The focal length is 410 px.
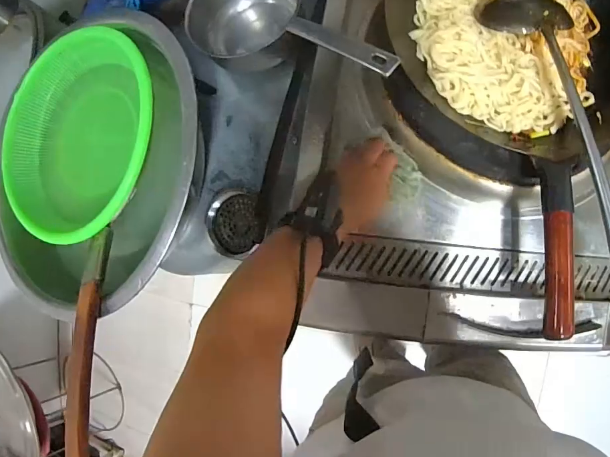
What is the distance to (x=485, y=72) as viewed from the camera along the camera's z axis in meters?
0.43

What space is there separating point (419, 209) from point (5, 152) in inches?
25.12

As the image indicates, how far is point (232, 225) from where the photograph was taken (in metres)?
0.55

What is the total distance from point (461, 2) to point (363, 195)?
0.29 metres

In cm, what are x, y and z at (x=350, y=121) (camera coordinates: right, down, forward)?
(6.2, -15.0, 55.8)

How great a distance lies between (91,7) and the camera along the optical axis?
25.54 inches

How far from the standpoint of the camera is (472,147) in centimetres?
45.0

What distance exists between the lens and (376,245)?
21.50 inches

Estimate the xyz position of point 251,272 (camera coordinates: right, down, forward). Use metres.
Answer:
(-0.046, 0.037, 0.342)

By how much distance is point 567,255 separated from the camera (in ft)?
1.18

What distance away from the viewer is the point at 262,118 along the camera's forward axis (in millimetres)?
566

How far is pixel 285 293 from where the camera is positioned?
34.0 centimetres

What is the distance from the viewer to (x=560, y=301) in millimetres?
355

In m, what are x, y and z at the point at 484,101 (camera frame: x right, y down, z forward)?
(0.210, -0.149, 0.434)
